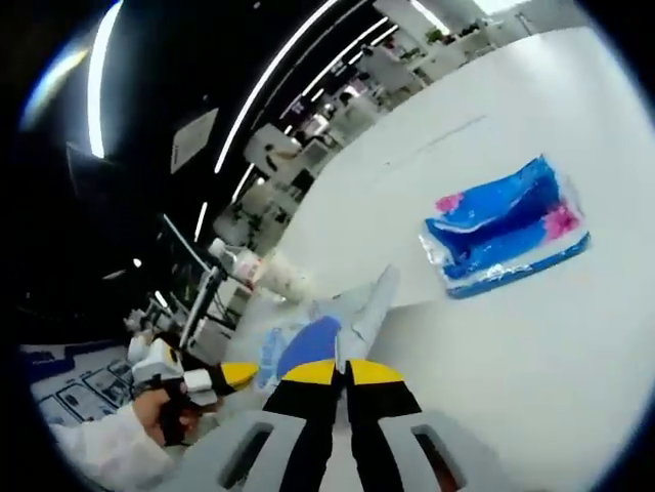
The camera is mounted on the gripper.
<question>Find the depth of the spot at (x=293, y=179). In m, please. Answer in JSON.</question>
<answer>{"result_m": 3.21}</answer>
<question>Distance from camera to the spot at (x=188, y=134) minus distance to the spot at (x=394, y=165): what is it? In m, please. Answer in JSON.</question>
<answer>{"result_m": 1.76}</answer>
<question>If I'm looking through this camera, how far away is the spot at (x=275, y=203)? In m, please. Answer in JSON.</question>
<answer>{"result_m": 4.23}</answer>
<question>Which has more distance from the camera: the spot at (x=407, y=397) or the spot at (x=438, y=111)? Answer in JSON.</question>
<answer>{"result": "spot at (x=438, y=111)"}</answer>
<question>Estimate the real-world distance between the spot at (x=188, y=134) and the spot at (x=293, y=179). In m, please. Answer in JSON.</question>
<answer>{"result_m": 1.83}</answer>
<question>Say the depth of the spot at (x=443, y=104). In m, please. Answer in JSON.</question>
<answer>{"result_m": 0.40}</answer>
